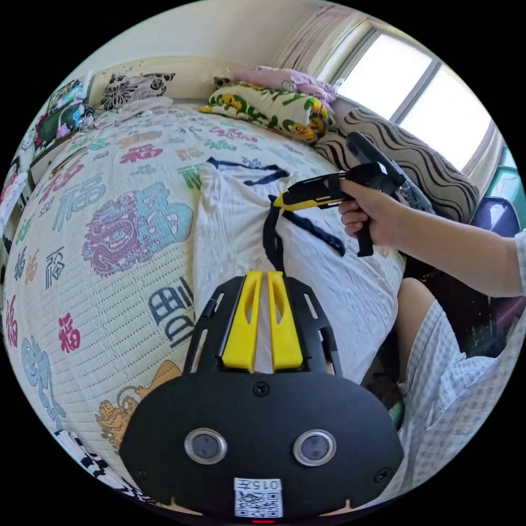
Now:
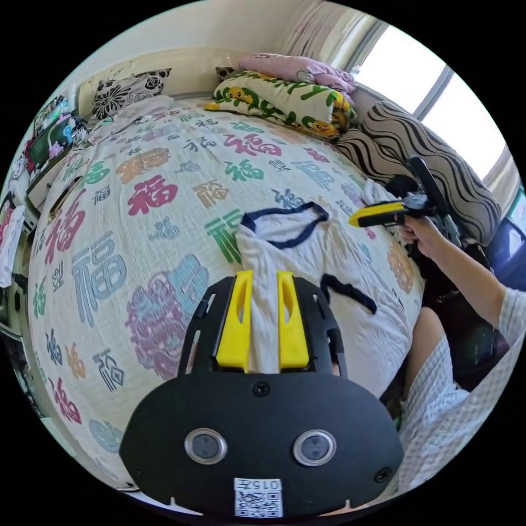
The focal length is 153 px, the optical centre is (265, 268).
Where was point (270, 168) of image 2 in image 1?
[244, 147]
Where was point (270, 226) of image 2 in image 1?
[233, 172]
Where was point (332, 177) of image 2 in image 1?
[303, 162]
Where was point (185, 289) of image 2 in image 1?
[146, 200]
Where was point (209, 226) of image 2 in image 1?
[181, 169]
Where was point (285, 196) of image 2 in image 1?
[252, 161]
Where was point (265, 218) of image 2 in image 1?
[229, 167]
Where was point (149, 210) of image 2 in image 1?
[136, 160]
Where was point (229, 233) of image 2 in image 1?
[196, 173]
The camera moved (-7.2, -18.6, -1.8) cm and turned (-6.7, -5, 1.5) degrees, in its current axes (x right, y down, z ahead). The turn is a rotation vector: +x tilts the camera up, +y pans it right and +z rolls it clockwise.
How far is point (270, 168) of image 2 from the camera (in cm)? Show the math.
Same point in image 1: (244, 147)
Lens distortion: too large to triangulate
Depth ≈ 44.2 cm
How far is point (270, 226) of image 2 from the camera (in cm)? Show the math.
Same point in image 1: (233, 172)
Lens distortion: too large to triangulate
Depth ≈ 34.0 cm
